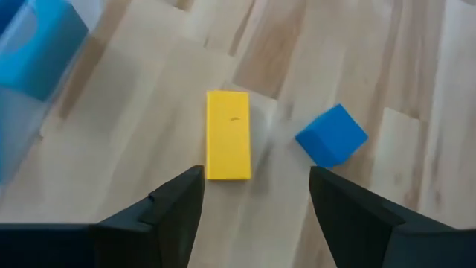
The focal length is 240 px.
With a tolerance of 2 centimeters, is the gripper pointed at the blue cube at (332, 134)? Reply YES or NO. NO
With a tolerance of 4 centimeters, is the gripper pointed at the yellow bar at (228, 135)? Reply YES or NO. YES
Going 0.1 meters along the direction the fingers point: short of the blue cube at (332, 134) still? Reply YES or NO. NO
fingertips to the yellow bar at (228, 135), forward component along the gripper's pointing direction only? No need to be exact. 6 centimeters
